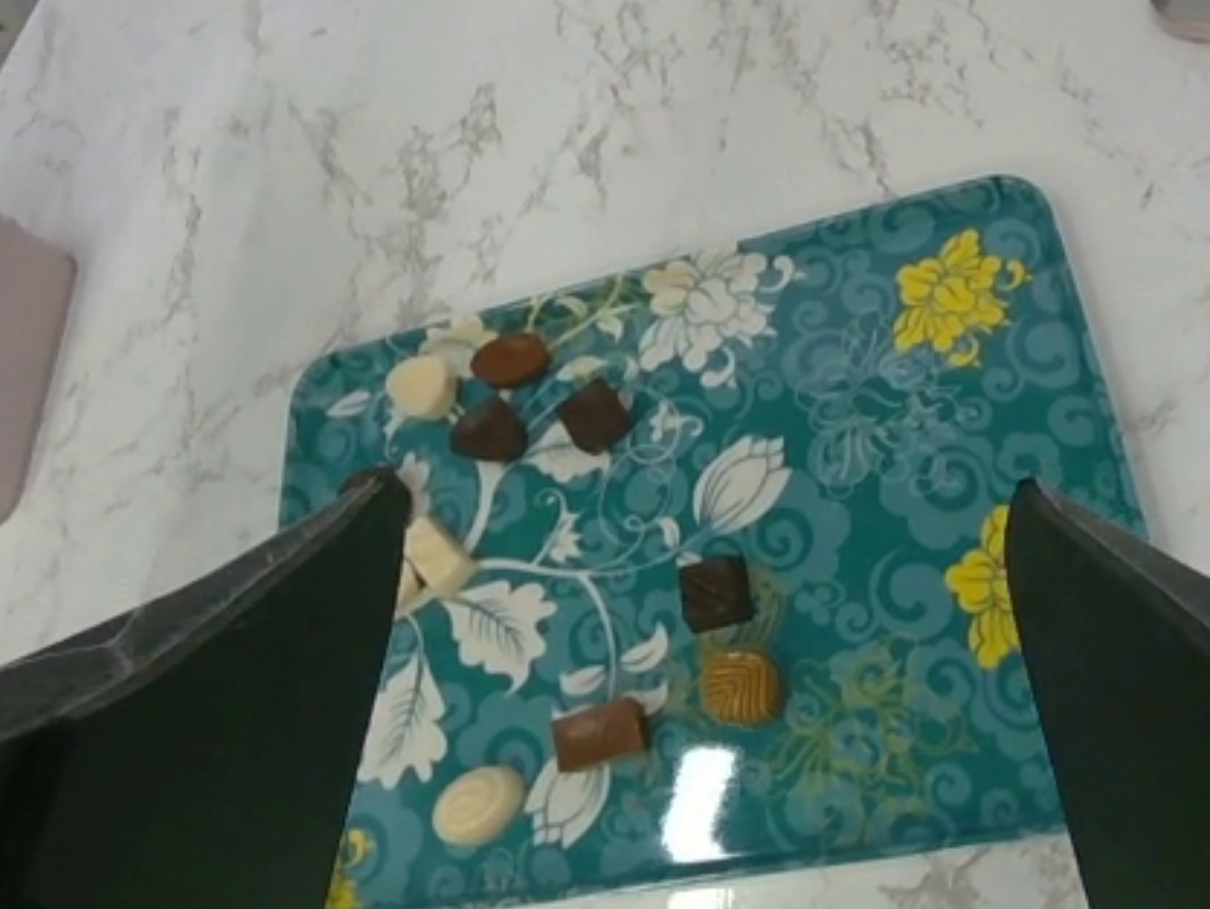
To crop the brown block located at (596, 736) out of the photo while keeping the dark square, which edge should you trim from: top or bottom?
A. bottom
B. top
=> A
Rotating the picture 90 degrees counterclockwise, which would sit farther right, the brown block located at (596, 736) or the dark square?
A. the brown block
B. the dark square
=> A
